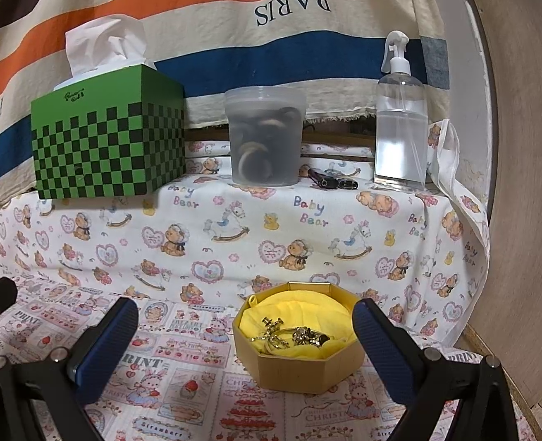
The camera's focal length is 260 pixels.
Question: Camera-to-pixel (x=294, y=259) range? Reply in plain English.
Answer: From where the picture was taken, pixel (x=294, y=259) is about 272 mm away.

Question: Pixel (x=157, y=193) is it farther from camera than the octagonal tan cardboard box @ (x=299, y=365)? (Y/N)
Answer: Y

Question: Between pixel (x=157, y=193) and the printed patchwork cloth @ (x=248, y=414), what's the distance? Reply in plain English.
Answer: Going straight from pixel (x=157, y=193) to the printed patchwork cloth @ (x=248, y=414) covers 228 mm.

